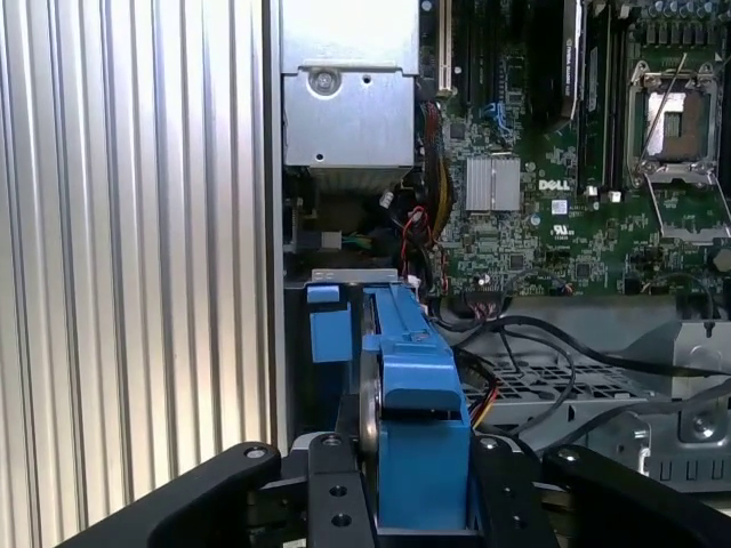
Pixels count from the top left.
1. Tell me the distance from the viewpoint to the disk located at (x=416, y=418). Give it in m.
0.114 m
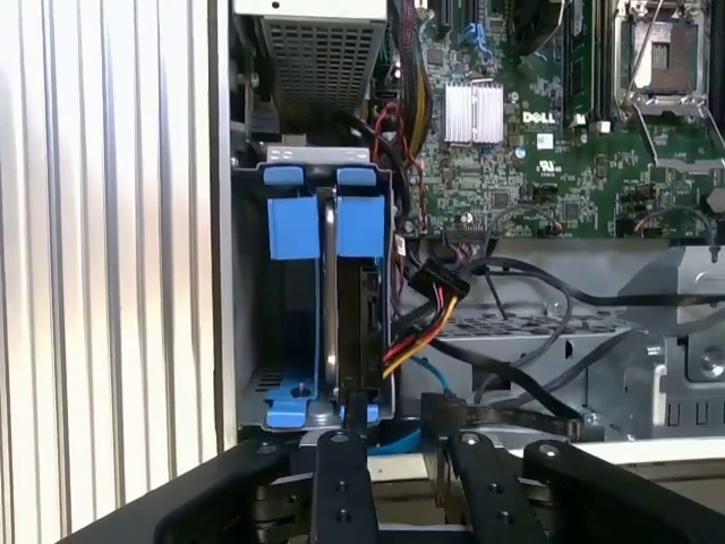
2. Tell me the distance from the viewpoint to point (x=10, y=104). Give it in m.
0.324 m
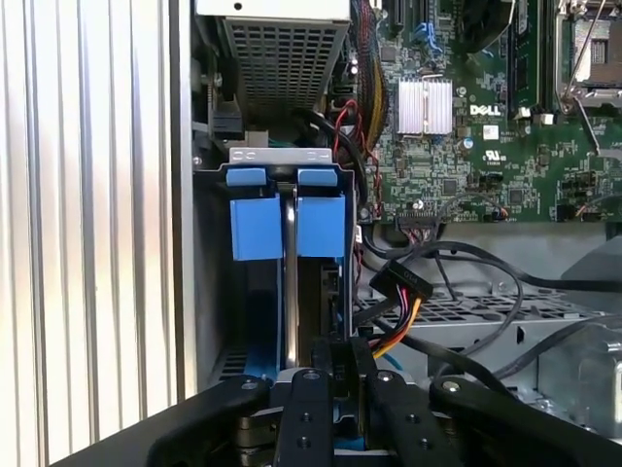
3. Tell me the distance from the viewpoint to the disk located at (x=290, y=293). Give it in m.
0.176 m
